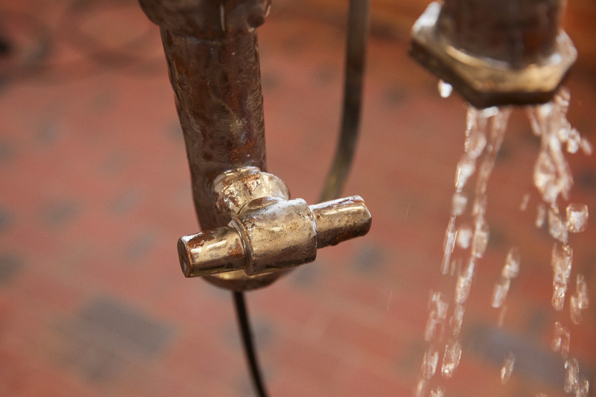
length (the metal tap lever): 6.2 centimeters
